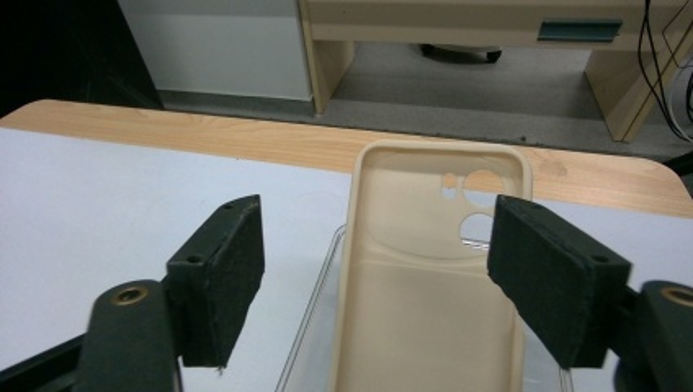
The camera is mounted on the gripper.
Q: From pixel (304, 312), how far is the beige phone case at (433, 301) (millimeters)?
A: Roughly 96 millimeters
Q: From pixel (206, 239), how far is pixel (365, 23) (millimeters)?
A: Roughly 1329 millimeters
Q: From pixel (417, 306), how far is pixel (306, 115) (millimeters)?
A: Roughly 1453 millimeters
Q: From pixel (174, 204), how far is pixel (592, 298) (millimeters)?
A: Roughly 310 millimeters
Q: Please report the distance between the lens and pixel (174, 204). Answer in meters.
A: Roughly 0.307 meters
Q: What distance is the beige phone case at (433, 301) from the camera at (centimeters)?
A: Roughly 16.0 centimeters
